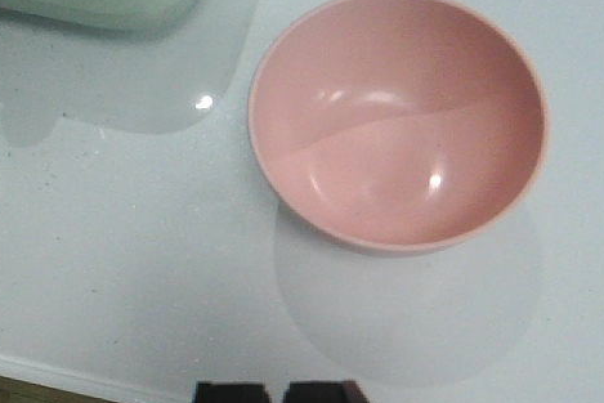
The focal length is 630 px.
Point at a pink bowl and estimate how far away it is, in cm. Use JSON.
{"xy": [399, 119], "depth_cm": 33.4}
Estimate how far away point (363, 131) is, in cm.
33.5
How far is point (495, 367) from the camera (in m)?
0.307
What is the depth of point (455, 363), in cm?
30.9
